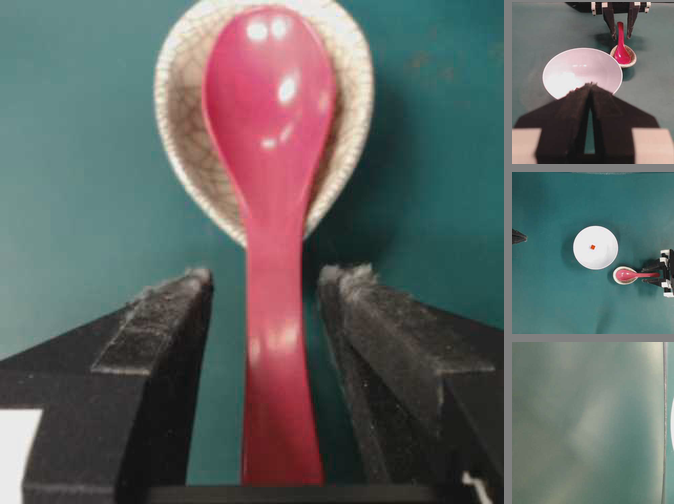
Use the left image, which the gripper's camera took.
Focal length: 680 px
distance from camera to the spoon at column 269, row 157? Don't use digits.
Nineteen centimetres.

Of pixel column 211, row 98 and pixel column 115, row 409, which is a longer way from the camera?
Pixel column 211, row 98.

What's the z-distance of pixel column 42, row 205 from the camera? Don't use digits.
Twenty-one centimetres.

